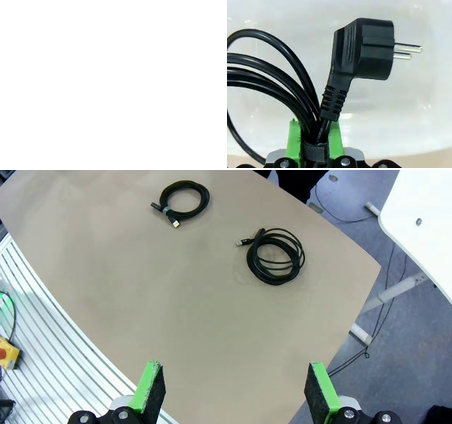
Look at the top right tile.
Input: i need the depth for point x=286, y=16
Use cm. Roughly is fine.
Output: That's 34 cm.
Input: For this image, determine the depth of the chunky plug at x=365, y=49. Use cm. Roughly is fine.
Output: 12 cm.
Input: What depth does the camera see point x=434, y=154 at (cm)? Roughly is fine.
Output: About 35 cm.
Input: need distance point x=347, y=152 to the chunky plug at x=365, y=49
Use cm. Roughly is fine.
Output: About 5 cm, straight-line.
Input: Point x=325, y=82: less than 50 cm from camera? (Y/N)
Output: Y.
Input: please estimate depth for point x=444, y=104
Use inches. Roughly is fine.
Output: 12 in.
